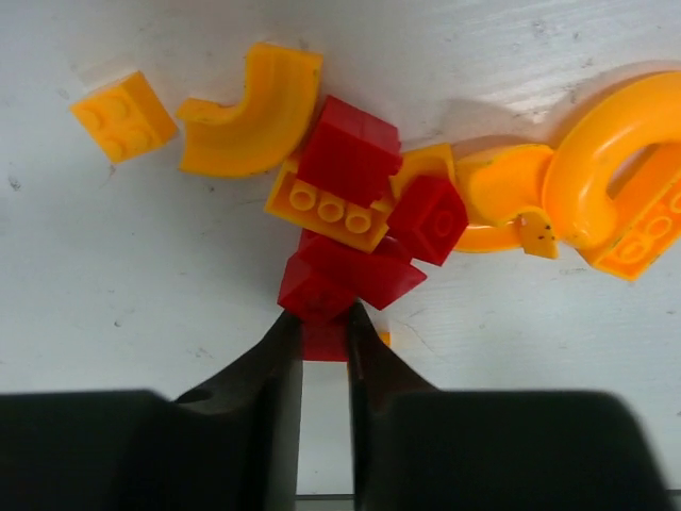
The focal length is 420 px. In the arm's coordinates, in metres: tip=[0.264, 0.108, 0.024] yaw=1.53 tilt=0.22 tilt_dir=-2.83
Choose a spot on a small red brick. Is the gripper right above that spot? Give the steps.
Small red brick: pixel (324, 343)
Going straight down, the gripper lands at: (327, 312)
Gap right in the picture ≈ 0.001 m
Gap up in the picture ≈ 0.002 m
Picture right, in the arm's axes = (cos(yaw), sin(yaw)) = (cos(1.53), sin(1.53)) = (0.041, 0.999)
Picture up, in the arm's axes = (-sin(yaw), cos(yaw)) = (-0.999, 0.041)
Move = gap right × picture right + gap up × picture up = 0.001 × (0.041, 0.999) + 0.002 × (-0.999, 0.041) = (-0.002, 0.001) m
Target = tip + move = (0.264, 0.108) + (-0.002, 0.001) = (0.262, 0.109) m
Length of the move = √((-0.002)² + 0.001²) = 0.002 m
Lined up (within 0.02 m)? 0.002 < 0.02, so yes
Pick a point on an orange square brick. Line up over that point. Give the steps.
Orange square brick: pixel (123, 115)
Going straight down, the gripper lands at: (327, 312)
Gap right in the picture ≈ -0.043 m
Gap up in the picture ≈ 0.074 m
Picture right, in the arm's axes = (cos(yaw), sin(yaw)) = (cos(1.53), sin(1.53)) = (0.041, 0.999)
Picture up, in the arm's axes = (-sin(yaw), cos(yaw)) = (-0.999, 0.041)
Move = gap right × picture right + gap up × picture up = -0.043 × (0.041, 0.999) + 0.074 × (-0.999, 0.041) = (-0.076, -0.040) m
Target = tip + move = (0.264, 0.108) + (-0.076, -0.040) = (0.188, 0.068) m
Length of the move = √((-0.076)² + (-0.040)²) = 0.086 m
Lined up already (within 0.02 m)? 0.086 ≥ 0.02, so no
